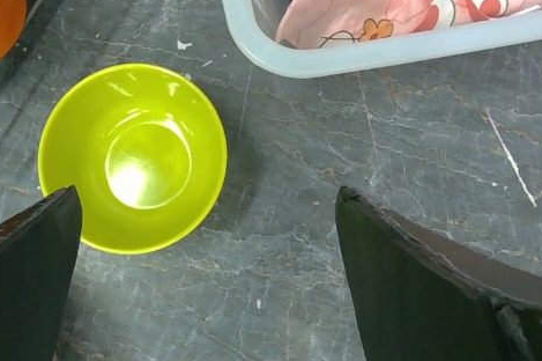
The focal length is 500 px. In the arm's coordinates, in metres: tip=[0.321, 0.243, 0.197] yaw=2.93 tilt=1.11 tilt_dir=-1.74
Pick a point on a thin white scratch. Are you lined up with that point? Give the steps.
Thin white scratch: pixel (512, 162)
Where the gripper would land, going straight down: (234, 227)
Error right in the picture ≈ 0.181 m
Error up in the picture ≈ 0.040 m
Picture right, in the arm's axes = (cos(yaw), sin(yaw)) = (cos(2.93), sin(2.93)) = (-0.978, 0.210)
Picture up, in the arm's axes = (-sin(yaw), cos(yaw)) = (-0.210, -0.978)
Move = error right × picture right + error up × picture up = 0.181 × (-0.978, 0.210) + 0.040 × (-0.210, -0.978) = (-0.185, -0.001) m
Goal = tip + move = (0.321, 0.243) + (-0.185, -0.001) = (0.136, 0.242) m
Length of the move = √((-0.185)² + (-0.001)²) = 0.185 m
Lined up (within 0.02 m)? 0.185 ≥ 0.02, so no
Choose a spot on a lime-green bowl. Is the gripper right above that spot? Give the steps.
Lime-green bowl: pixel (131, 145)
Where the gripper would land, going straight down: (234, 227)
Error right in the picture ≈ -0.069 m
Error up in the picture ≈ 0.054 m
Picture right, in the arm's axes = (cos(yaw), sin(yaw)) = (cos(2.93), sin(2.93)) = (-0.978, 0.210)
Picture up, in the arm's axes = (-sin(yaw), cos(yaw)) = (-0.210, -0.978)
Move = error right × picture right + error up × picture up = -0.069 × (-0.978, 0.210) + 0.054 × (-0.210, -0.978) = (0.056, -0.067) m
Goal = tip + move = (0.321, 0.243) + (0.056, -0.067) = (0.377, 0.176) m
Length of the move = √(0.056² + (-0.067)²) = 0.087 m
Lined up (within 0.02 m)? 0.087 ≥ 0.02, so no
